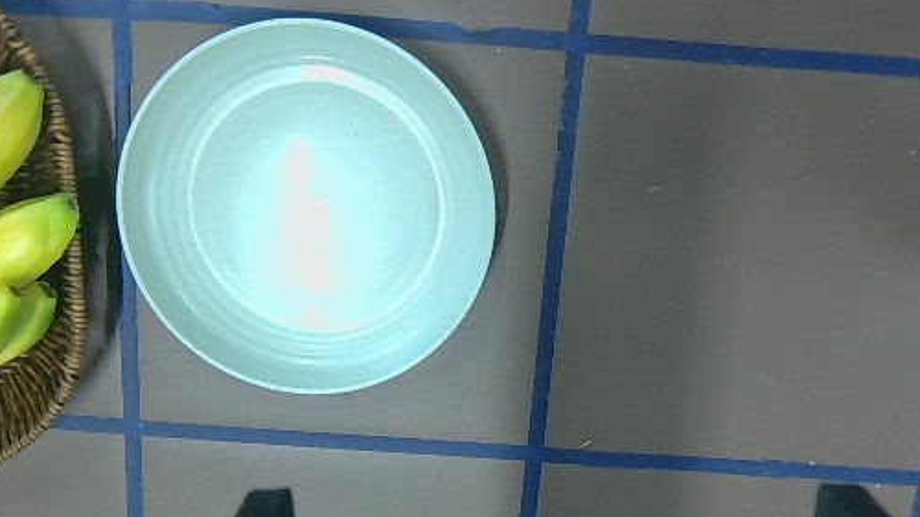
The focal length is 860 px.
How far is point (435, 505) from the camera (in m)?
0.52
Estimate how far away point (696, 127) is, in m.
0.46
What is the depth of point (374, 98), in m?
0.45
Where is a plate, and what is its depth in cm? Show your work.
Location: (306, 186)
Edges: (169, 69), (441, 341)
Size in the image = sqrt((441 - 169)^2 + (341 - 69)^2) = 385 px
True size: about 19.6 cm
Distance = focal length * true size / size in the image = 860 * 19.6 / 385 = 43.8 cm
